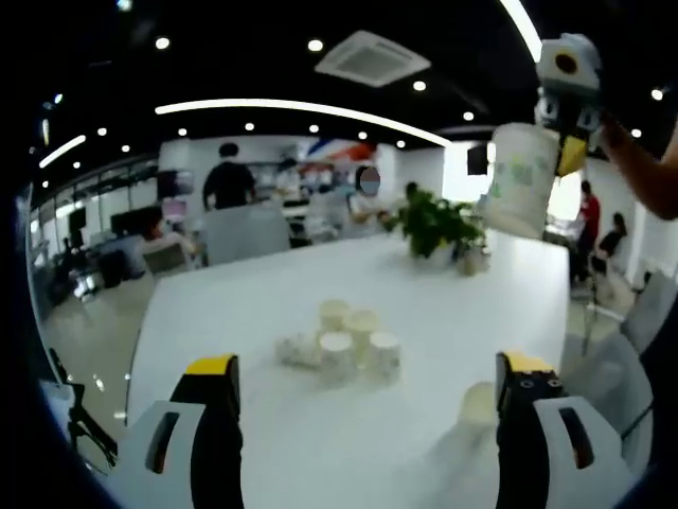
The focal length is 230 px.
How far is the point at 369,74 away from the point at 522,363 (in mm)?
2858

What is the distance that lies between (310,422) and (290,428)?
3.3 cm

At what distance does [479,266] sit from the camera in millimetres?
830

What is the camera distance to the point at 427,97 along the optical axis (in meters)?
3.08

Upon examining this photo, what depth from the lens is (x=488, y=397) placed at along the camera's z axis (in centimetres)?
20.8

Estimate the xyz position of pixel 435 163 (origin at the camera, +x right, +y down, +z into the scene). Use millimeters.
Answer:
(1832, -2392, 5022)

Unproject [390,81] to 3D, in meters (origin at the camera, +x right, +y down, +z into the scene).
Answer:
(0.344, -2.165, 2.078)

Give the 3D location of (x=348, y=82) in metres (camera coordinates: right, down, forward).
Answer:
(-0.217, -2.794, 2.724)

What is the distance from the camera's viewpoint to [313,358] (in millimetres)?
366

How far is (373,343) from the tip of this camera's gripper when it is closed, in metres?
0.23

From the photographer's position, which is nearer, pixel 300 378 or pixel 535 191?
pixel 535 191

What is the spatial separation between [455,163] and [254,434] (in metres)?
5.79

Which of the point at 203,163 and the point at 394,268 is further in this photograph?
the point at 203,163

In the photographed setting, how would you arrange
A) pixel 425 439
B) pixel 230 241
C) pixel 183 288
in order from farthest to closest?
pixel 230 241, pixel 183 288, pixel 425 439

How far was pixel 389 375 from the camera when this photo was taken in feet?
1.16

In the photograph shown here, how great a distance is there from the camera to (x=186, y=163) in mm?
3275

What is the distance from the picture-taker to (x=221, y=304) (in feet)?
1.92

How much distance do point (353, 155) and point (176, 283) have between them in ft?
16.92

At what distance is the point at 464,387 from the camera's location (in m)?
0.32

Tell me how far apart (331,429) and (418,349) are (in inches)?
9.84

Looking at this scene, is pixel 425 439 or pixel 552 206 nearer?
pixel 425 439

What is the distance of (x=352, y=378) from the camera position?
13.97 inches

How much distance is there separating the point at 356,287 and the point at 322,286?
0.11 m

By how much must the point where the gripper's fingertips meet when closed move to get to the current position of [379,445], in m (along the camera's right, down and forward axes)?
(0.027, 0.202, 0.107)

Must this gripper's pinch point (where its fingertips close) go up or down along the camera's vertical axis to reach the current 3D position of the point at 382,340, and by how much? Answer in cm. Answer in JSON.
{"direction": "down", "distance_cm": 7.8}

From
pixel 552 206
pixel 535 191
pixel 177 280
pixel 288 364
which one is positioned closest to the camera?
pixel 535 191

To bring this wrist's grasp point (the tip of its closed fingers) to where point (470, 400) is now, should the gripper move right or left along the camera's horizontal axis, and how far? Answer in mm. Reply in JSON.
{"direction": "right", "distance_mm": 134}
